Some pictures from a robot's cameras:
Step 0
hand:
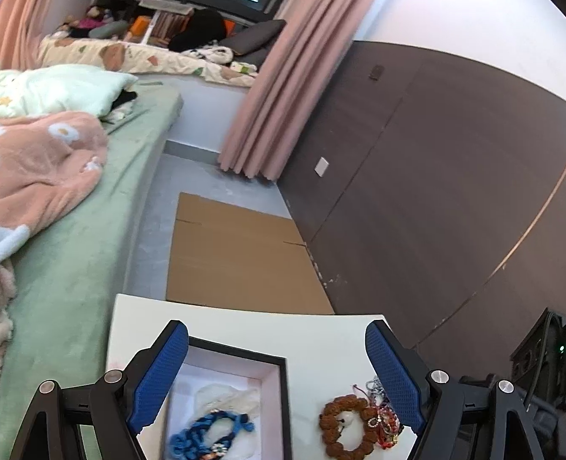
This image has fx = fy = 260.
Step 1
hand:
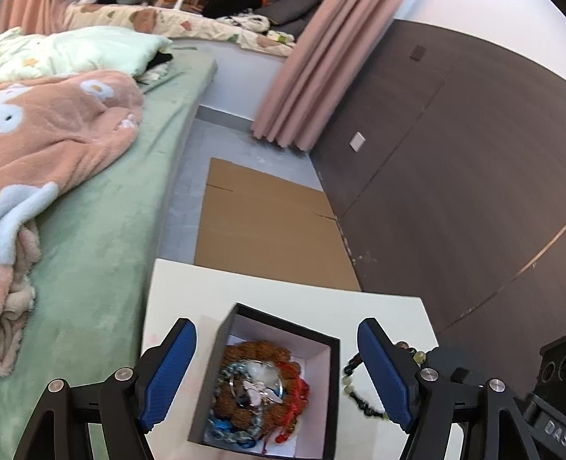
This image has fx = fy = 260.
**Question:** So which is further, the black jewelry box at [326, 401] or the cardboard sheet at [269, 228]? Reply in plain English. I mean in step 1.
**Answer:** The cardboard sheet lies farther out.

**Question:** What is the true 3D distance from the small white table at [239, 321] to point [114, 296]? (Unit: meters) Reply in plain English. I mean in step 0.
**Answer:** roughly 0.169 metres

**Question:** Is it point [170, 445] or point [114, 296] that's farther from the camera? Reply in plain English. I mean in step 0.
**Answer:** Point [114, 296] is more distant.

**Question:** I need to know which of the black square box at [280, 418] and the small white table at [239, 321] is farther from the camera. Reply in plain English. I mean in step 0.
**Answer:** The small white table is further away.

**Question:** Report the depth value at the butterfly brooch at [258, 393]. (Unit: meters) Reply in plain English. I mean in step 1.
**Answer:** Roughly 0.177 metres.

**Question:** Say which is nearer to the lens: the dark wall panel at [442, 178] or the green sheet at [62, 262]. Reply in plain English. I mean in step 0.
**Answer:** The green sheet is nearer the lens.

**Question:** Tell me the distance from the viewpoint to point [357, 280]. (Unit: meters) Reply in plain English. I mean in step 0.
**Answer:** Around 0.987 metres.

